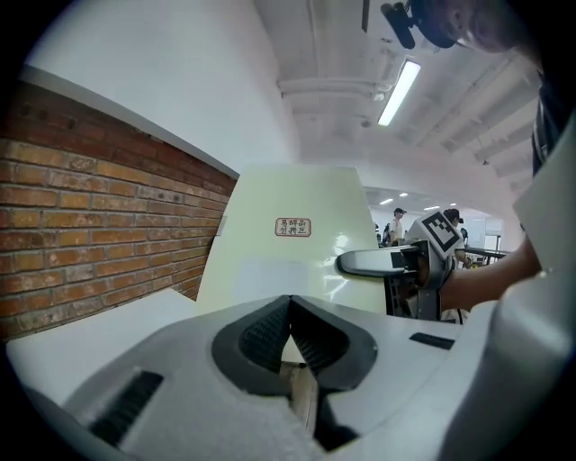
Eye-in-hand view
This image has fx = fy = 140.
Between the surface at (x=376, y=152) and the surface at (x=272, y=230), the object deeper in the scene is the surface at (x=376, y=152).
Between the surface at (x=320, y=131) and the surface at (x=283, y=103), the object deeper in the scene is the surface at (x=320, y=131).
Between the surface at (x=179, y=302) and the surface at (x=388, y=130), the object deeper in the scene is the surface at (x=388, y=130).
